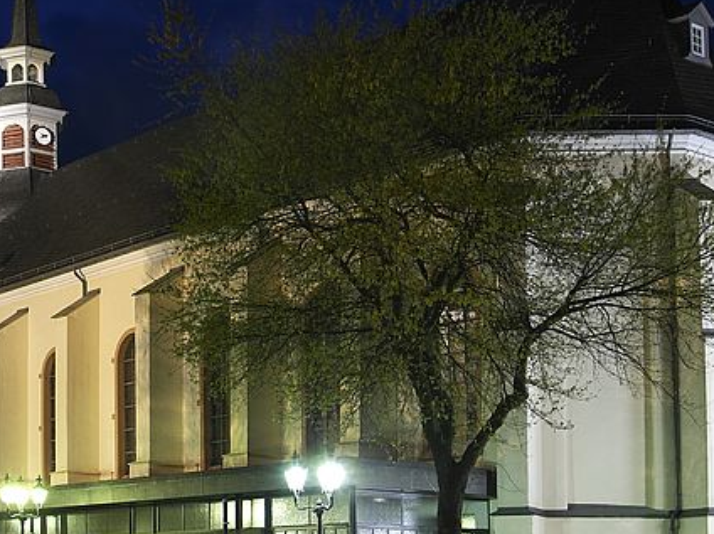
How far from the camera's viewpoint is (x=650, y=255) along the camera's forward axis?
26641 millimetres

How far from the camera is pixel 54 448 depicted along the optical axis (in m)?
53.4

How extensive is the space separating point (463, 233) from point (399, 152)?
168cm

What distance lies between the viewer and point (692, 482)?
117ft

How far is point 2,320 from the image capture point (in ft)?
182

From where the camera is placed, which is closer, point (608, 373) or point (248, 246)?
point (248, 246)

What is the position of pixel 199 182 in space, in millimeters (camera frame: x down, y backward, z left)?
(-1483, -28475, 2767)

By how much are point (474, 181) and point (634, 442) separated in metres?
12.6

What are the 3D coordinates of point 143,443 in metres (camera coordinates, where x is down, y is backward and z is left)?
(5.21, -47.32, 6.27)

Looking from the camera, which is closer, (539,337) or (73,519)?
(539,337)

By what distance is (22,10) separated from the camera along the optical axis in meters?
66.6

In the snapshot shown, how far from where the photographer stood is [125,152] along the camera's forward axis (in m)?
56.1

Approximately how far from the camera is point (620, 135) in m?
36.3

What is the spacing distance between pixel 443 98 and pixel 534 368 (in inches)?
256

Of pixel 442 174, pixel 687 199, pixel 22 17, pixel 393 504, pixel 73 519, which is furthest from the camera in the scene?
pixel 22 17

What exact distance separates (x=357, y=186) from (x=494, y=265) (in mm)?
2572

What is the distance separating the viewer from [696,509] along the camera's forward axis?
3528 cm

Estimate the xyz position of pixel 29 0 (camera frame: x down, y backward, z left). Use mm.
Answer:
(-11043, -66919, 13566)

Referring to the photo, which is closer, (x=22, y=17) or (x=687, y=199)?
(x=687, y=199)

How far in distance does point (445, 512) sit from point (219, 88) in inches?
323

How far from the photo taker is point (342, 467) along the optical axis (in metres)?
34.3

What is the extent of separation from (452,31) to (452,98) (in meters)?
5.39

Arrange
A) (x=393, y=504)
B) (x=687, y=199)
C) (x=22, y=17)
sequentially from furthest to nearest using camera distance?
(x=22, y=17) → (x=393, y=504) → (x=687, y=199)
